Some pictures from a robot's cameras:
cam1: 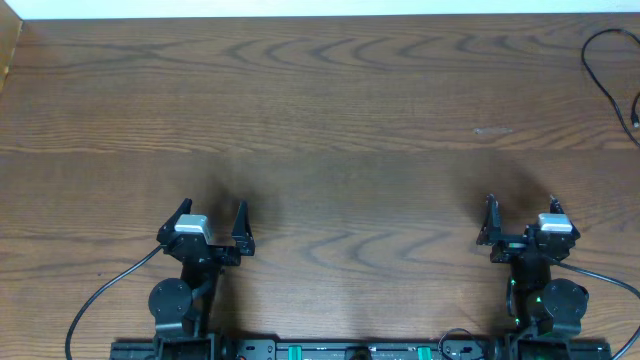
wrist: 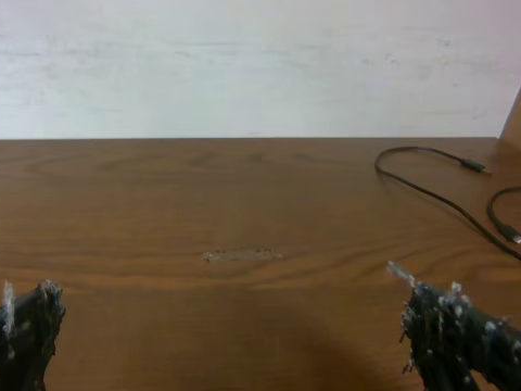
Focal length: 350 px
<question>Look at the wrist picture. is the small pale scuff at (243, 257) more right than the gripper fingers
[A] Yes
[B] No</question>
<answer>A</answer>
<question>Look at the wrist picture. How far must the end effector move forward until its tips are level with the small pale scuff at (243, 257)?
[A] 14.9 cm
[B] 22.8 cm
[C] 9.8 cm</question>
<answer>B</answer>
